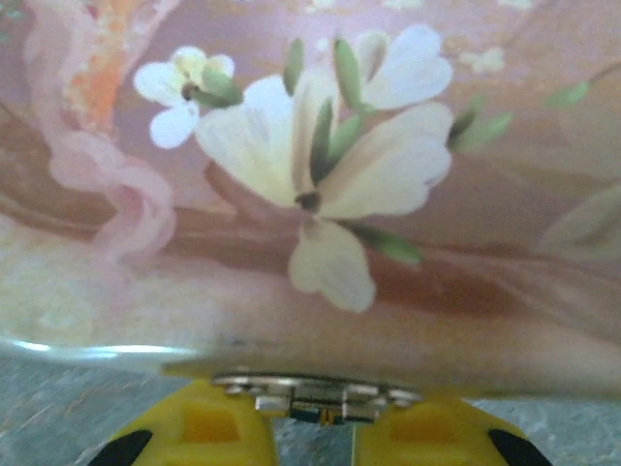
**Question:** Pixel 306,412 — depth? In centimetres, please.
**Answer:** 6.8 centimetres

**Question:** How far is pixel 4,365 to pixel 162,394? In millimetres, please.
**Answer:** 53 millimetres

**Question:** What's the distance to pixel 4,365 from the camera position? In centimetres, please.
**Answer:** 12.8 centimetres

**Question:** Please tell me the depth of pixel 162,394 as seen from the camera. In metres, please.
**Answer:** 0.121 metres

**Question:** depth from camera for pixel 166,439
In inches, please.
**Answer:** 2.4 inches

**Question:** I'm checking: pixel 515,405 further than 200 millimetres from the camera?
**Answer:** no

